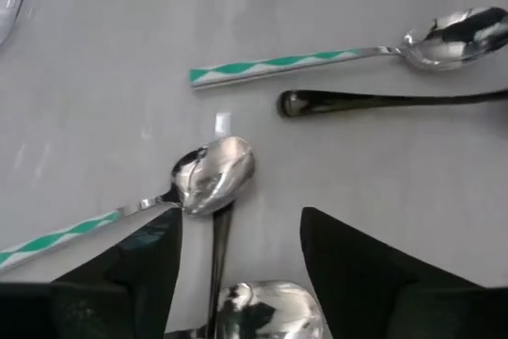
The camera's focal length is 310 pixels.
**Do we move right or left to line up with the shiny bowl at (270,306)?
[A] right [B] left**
A

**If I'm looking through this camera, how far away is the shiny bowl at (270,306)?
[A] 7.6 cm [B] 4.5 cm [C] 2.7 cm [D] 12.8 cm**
D

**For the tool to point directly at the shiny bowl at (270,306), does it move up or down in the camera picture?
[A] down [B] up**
A

